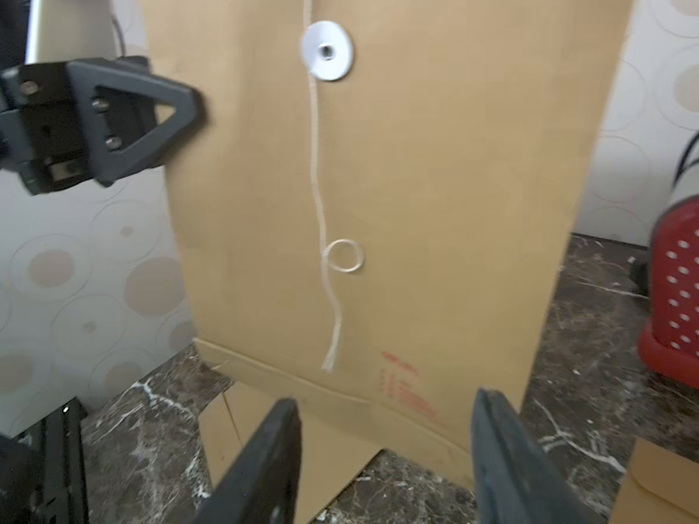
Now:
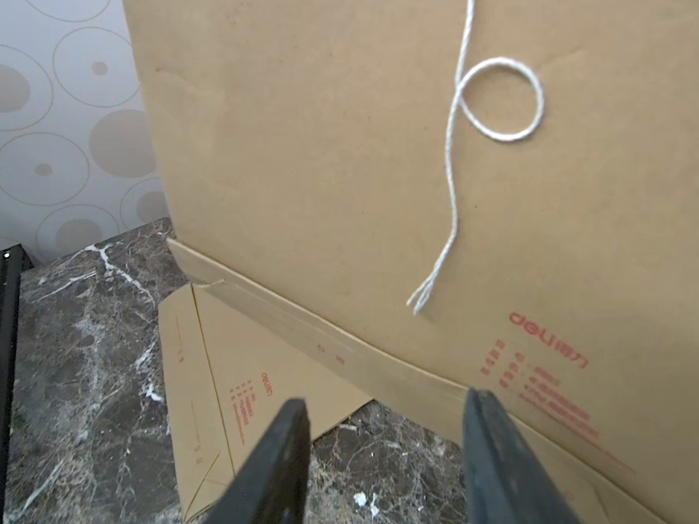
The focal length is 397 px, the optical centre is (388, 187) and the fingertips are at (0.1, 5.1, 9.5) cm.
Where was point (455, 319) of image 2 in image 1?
[358, 363]
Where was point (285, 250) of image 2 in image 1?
[265, 334]
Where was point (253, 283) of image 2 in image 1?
[247, 358]
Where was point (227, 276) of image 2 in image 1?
[231, 357]
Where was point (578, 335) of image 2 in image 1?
[411, 358]
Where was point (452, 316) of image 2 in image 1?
[355, 361]
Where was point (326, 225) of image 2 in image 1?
[283, 312]
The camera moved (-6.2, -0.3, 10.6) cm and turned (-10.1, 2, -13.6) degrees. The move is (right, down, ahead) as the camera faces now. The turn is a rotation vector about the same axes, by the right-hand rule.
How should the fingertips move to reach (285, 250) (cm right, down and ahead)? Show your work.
In image 1: (265, 334)
Lens distortion: small
Corrected for the turn = (265, 334) rotated by (10.1, -2, 13.6) degrees = (233, 227)
Disparity in x = 233 - 285 = -52 px
Pixels from centre = 233 - 388 = -155 px
Depth = (focal length · move right - pixels from centre · move ahead) / disparity = (397 · (-6.2) - (-155) · 10.6) / (-52) = (-2461.4 - (-1643)) / (-52) = -818.4 / (-52) = 15.7 cm
Right of the camera ≈ -4.1 cm
Down from the camera ≈ 2.3 cm
From the fingertips = (right, down, depth) - fingertips = (-4.1, 2.3, 15.7) - (0.1, 5.1, 9.5) = (-4.2, -2.8, 6.2) cm
Between the fingers? no
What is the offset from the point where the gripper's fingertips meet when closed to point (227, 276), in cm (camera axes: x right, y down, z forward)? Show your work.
In image 1: (231, 357)
Lens distortion: small, but non-square pixels can throw off triangulation
Estimated depth ≈ 19.5 cm
Right of the camera ≈ -7.9 cm
Down from the camera ≈ 4.1 cm
From the fingertips = (right, down, depth) - fingertips = (-7.9, 4.1, 19.5) - (0.1, 5.1, 9.5) = (-8.0, -1.0, 10.0) cm
Between the fingers? no
